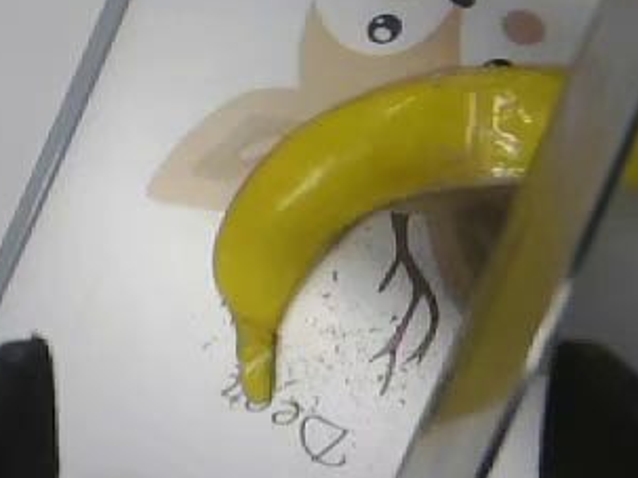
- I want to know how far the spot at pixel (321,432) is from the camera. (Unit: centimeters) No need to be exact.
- approx. 34 centimetres
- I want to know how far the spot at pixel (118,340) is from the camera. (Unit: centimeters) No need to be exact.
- approx. 35 centimetres
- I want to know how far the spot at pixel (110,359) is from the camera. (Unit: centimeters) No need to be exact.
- approx. 35 centimetres
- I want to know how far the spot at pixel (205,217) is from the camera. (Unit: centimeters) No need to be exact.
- approx. 34 centimetres
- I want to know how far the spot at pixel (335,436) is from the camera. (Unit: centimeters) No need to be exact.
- approx. 34 centimetres
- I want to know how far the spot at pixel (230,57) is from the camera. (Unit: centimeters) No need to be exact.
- approx. 34 centimetres
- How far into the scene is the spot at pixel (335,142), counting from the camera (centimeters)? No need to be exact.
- approx. 30 centimetres
